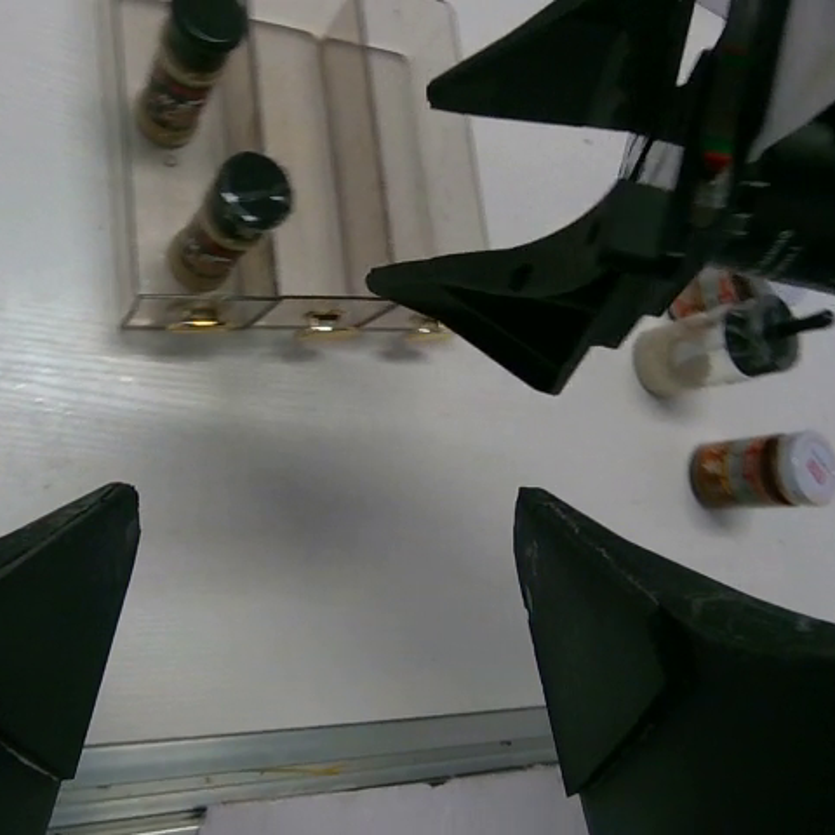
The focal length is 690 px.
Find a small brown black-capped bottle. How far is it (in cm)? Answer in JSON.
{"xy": [204, 30], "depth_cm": 33.8}
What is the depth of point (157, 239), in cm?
42.4
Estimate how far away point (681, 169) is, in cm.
16.0
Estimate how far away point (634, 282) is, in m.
0.162
